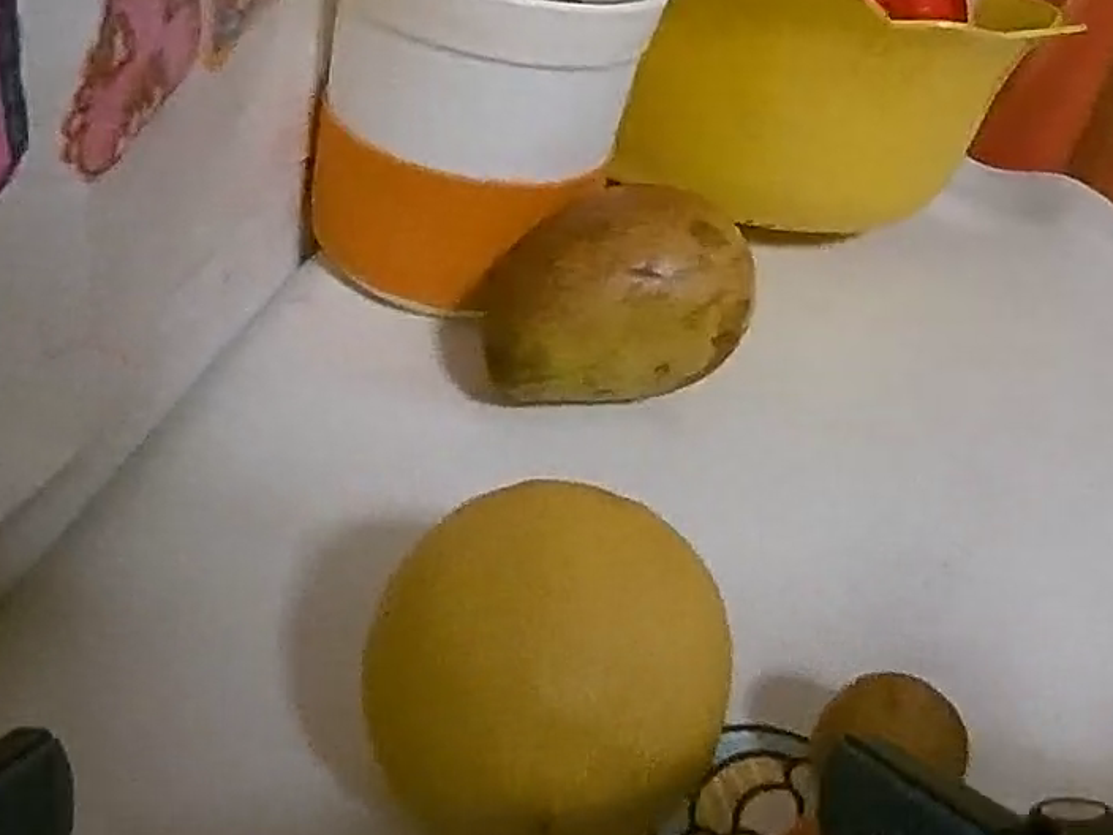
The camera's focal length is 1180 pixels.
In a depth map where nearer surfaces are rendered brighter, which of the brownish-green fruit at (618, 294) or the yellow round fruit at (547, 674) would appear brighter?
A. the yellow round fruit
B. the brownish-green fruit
A.
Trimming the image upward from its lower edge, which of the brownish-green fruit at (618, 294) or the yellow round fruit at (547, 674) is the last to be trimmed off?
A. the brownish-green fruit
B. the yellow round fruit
A.
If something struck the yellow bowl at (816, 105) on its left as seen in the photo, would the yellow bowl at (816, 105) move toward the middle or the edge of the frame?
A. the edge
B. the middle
A.
